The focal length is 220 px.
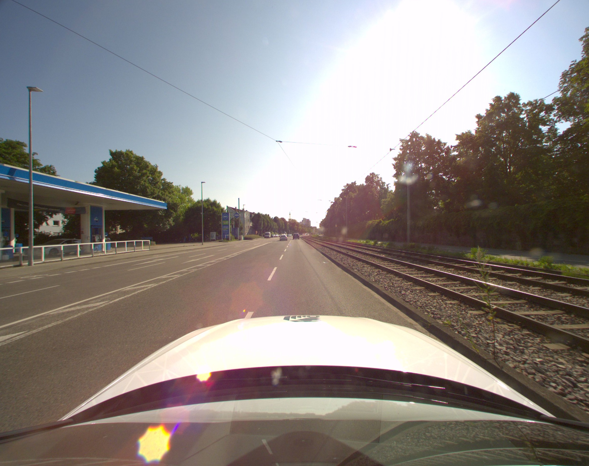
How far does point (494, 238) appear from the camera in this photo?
1572 cm

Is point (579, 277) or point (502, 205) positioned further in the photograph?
point (502, 205)

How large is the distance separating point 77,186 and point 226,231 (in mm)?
37324

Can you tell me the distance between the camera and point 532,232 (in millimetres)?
13373

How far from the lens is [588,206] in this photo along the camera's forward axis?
35.0ft

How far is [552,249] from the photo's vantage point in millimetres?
12481

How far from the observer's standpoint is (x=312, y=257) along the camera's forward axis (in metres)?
14.5

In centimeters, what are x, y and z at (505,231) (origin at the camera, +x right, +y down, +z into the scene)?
(1403, -1, 1495)

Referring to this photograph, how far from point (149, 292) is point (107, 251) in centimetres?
2242

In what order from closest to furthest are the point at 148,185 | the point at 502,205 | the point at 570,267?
1. the point at 570,267
2. the point at 502,205
3. the point at 148,185

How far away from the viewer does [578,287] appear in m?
5.97

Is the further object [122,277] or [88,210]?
[88,210]

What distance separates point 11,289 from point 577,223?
78.8 ft

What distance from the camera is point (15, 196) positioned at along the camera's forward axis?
16897 millimetres

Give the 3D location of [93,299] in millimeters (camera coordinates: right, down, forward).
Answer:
(-5044, 1633, 5414)

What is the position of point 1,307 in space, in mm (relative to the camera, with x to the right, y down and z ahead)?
(-6869, 1733, 5099)

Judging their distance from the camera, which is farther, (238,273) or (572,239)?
(572,239)

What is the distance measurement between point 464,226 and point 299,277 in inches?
692

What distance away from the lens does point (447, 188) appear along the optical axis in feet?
87.4

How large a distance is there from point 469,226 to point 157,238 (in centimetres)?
6182

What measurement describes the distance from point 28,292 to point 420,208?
3047 cm

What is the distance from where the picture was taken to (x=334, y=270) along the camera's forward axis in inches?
360

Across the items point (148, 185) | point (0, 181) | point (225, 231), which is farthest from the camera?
point (225, 231)
